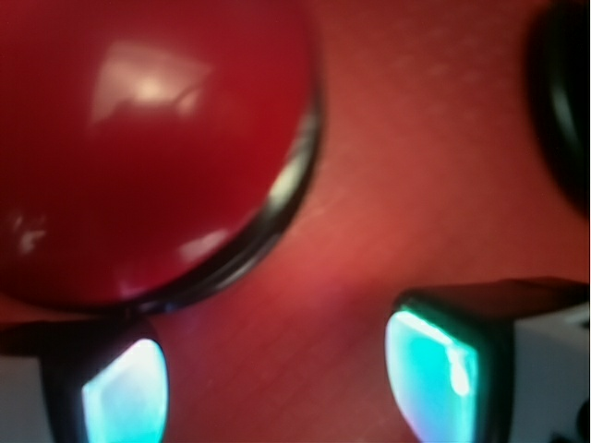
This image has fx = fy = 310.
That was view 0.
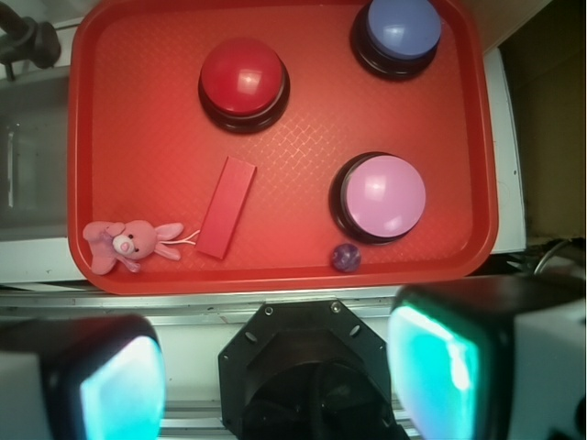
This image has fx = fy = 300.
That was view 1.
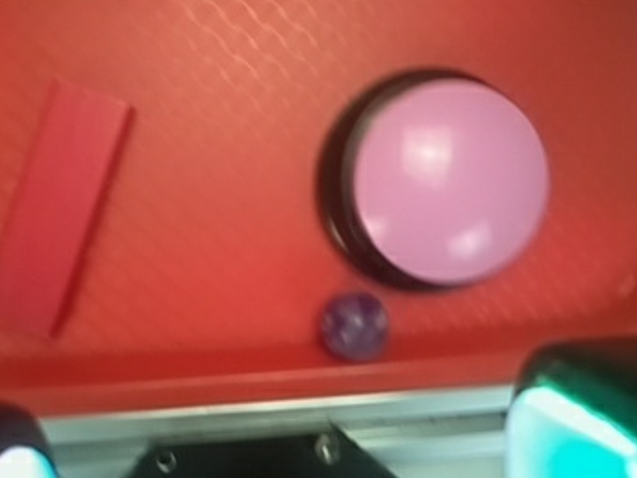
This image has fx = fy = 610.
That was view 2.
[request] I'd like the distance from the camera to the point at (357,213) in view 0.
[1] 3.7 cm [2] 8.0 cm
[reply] 2
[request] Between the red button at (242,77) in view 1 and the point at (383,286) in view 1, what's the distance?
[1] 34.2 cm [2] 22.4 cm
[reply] 2
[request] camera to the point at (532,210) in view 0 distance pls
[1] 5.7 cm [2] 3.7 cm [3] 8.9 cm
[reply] 3
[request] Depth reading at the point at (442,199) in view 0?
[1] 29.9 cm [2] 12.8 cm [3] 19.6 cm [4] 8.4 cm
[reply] 4
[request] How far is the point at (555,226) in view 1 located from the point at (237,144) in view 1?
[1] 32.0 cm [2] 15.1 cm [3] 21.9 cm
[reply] 1
